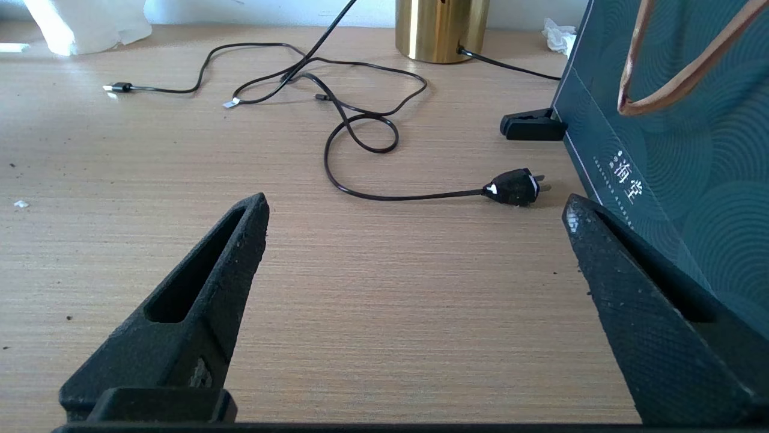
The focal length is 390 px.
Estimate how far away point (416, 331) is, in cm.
24.8
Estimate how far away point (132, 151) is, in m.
0.376
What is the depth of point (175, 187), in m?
0.341
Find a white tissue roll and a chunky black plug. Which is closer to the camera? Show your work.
White tissue roll: pixel (86, 26), depth ≈ 51.5 cm
Chunky black plug: pixel (513, 188), depth ≈ 31.3 cm
Compare the depths: 31.3 < 51.5
Answer: chunky black plug
